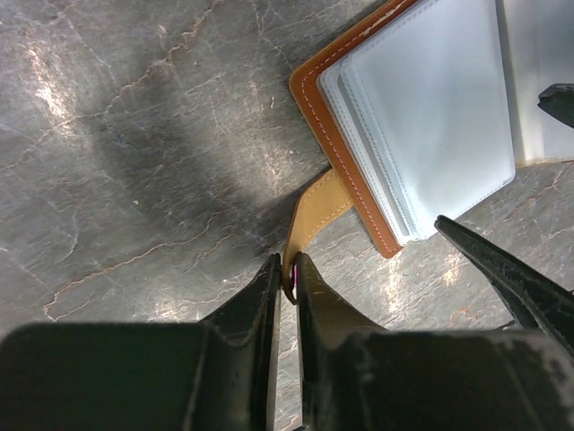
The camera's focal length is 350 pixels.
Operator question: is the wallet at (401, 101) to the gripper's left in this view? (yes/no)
no
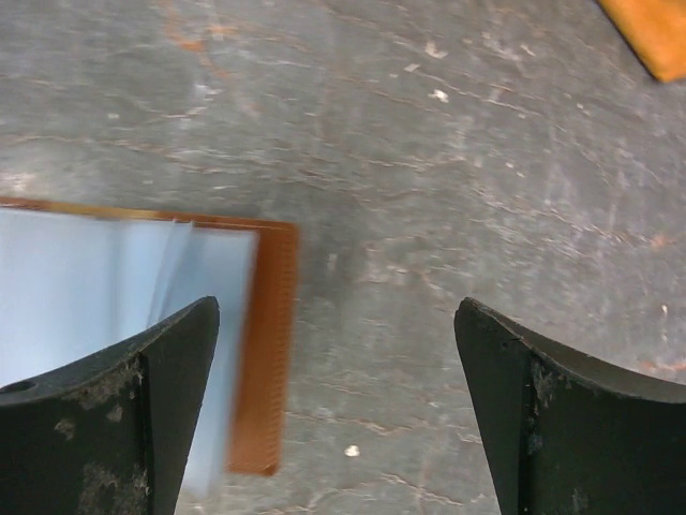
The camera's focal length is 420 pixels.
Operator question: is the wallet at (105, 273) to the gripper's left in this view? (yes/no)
yes
